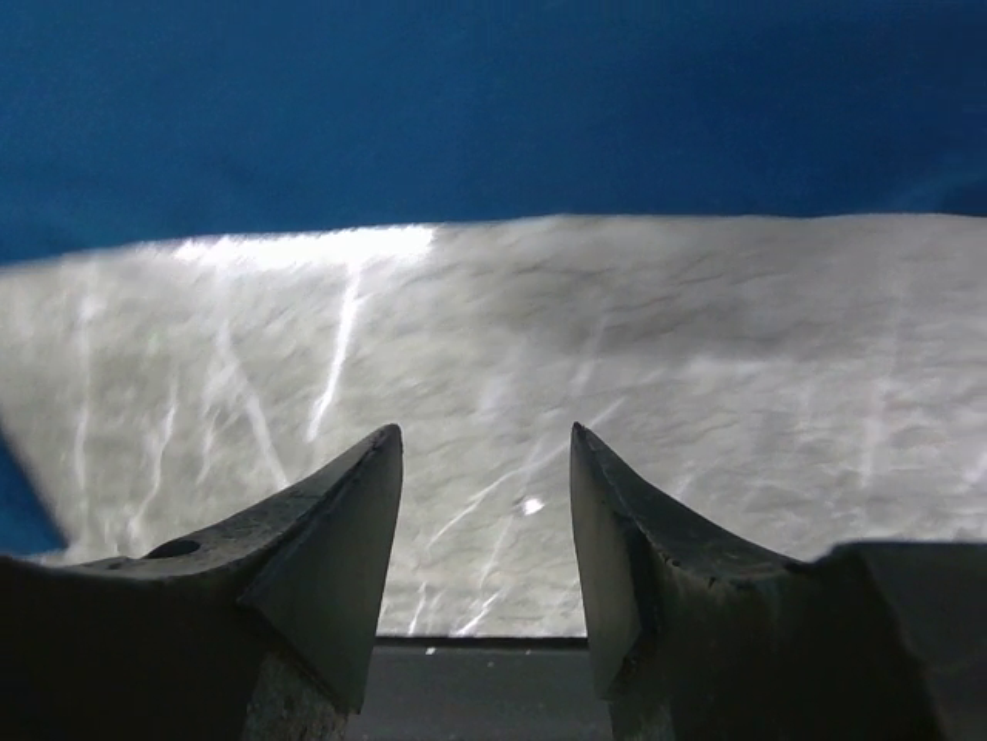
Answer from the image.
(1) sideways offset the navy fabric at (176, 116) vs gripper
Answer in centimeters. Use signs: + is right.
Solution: -8.5
